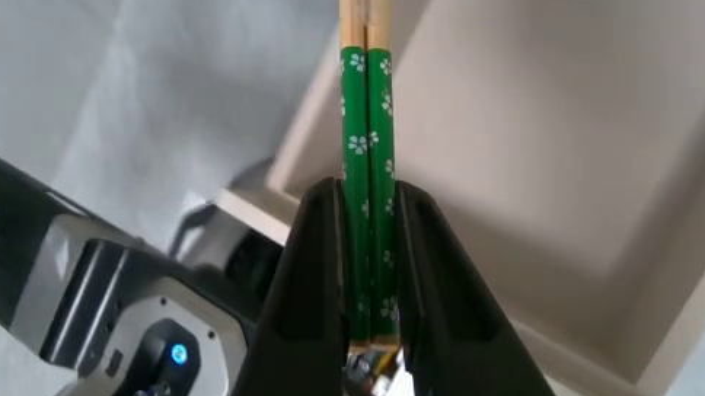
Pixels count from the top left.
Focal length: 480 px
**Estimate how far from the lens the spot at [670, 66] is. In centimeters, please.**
46.8 centimeters

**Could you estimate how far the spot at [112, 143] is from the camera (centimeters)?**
119.2 centimeters

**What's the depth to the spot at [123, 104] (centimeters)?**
117.1 centimeters

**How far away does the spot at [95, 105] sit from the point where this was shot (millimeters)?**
1210 millimeters

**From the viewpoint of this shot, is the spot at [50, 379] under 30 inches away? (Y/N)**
N

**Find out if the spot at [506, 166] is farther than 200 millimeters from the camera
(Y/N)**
Y

